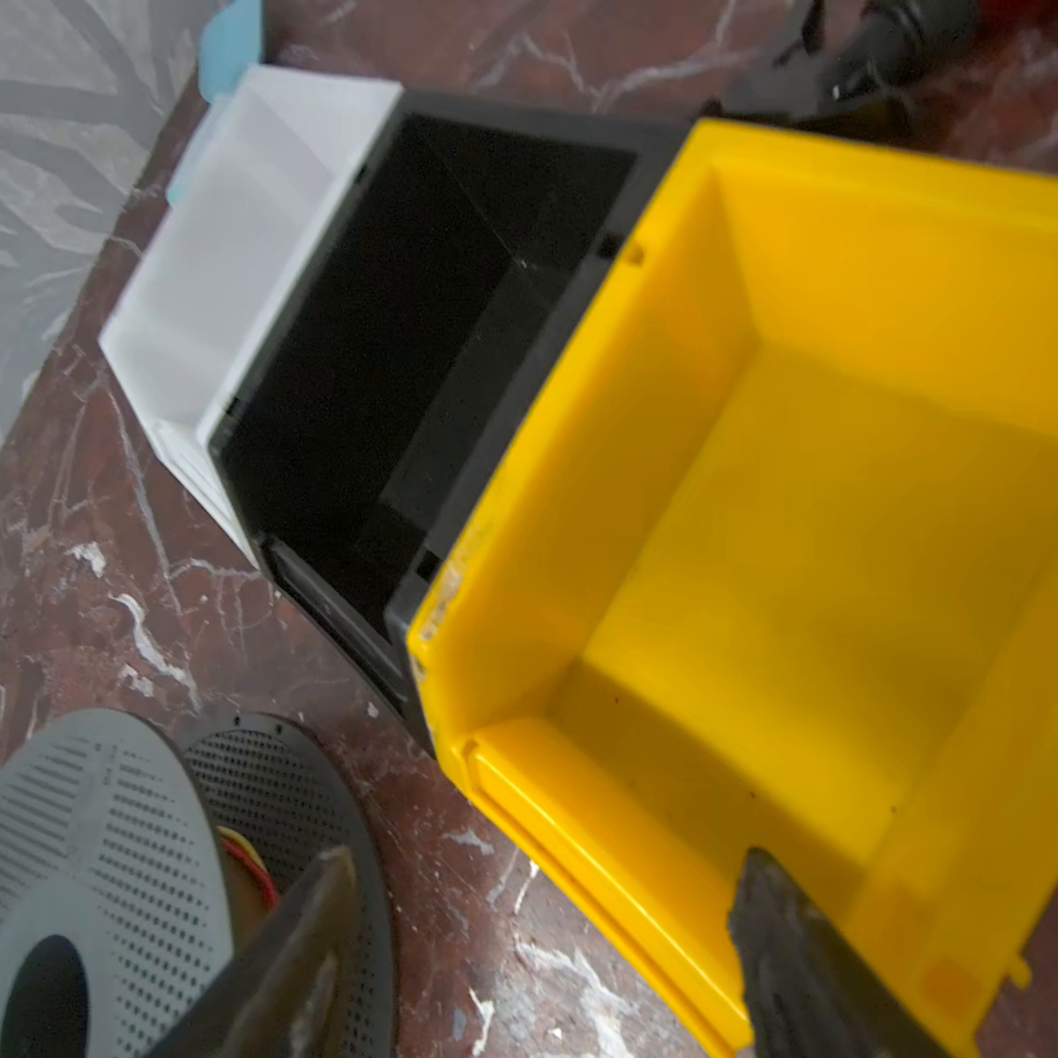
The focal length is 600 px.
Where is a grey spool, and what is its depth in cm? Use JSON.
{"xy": [272, 787], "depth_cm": 26.3}
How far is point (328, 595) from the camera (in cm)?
21.6
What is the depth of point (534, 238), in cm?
24.0
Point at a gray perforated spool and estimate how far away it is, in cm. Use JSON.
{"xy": [85, 853], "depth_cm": 21.1}
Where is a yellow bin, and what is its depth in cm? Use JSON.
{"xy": [925, 420], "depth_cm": 17.4}
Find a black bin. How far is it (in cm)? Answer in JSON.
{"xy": [496, 200], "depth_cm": 22.7}
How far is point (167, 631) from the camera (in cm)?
33.2
